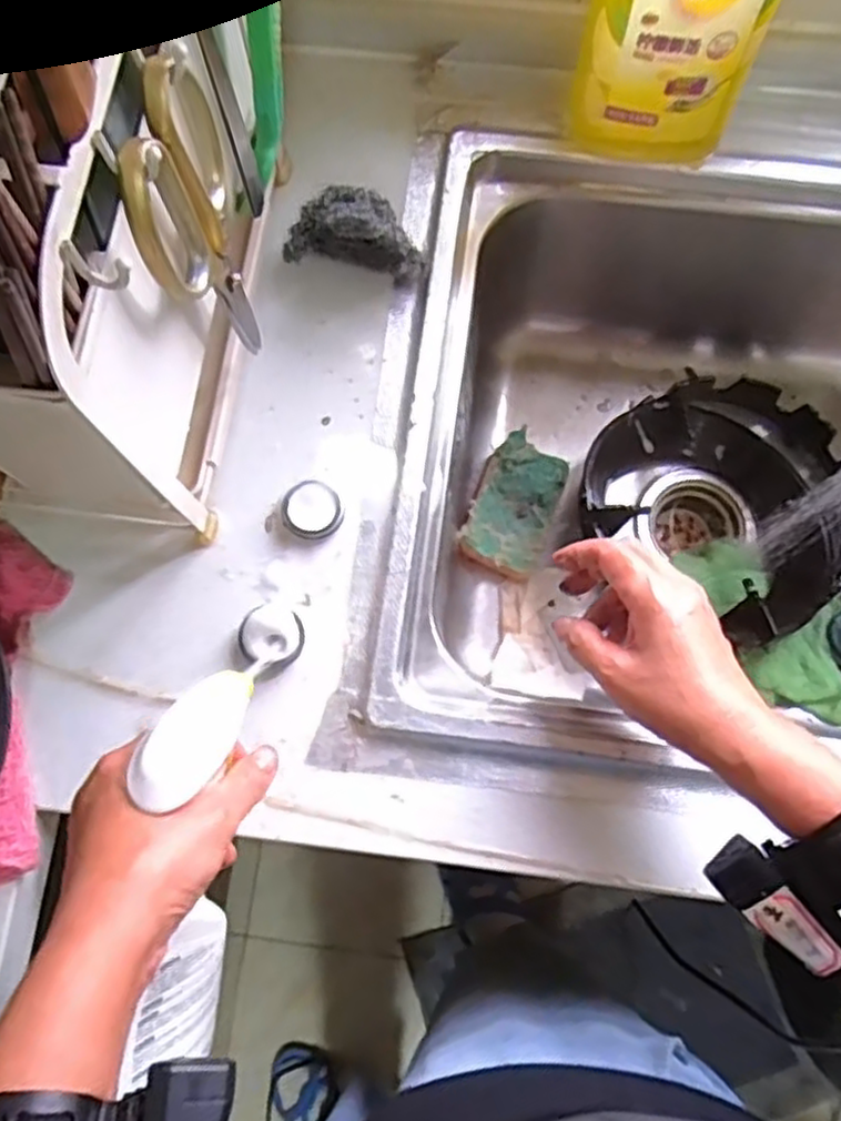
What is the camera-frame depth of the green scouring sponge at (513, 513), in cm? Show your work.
Edges: (526, 430), (474, 562)
Actual size parallel to the image plane ≈ 12.6 cm
Size in the image = √((526 − 474)² + (562 − 430)²) = 142 px
Focal length ≈ 810 px
Distance = focal length × actual size / size in the image = 810 × 12.6 / 142 = 71.9 cm
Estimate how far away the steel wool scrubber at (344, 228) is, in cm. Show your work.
Edges: (284, 242), (423, 267)
Actual size parallel to the image plane ≈ 9.8 cm
Size in the image = √((423 − 284)² + (267 − 242)²) = 141 px
Distance = focal length × actual size / size in the image = 810 × 9.8 / 141 = 56.3 cm
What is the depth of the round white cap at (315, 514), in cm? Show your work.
Edges: (279, 510), (344, 510)
Actual size parallel to the image plane ≈ 4.3 cm
Size in the image = 344 − 279 = 65 px
Distance = focal length × actual size / size in the image = 810 × 4.3 / 65 = 53.6 cm
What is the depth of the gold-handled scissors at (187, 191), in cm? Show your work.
Edges: (181, 61), (242, 343)
Actual size parallel to the image plane ≈ 15.2 cm
Size in the image = √((242 − 181)² + (343 − 61)²) = 289 px
Distance = focal length × actual size / size in the image = 810 × 15.2 / 289 = 42.6 cm
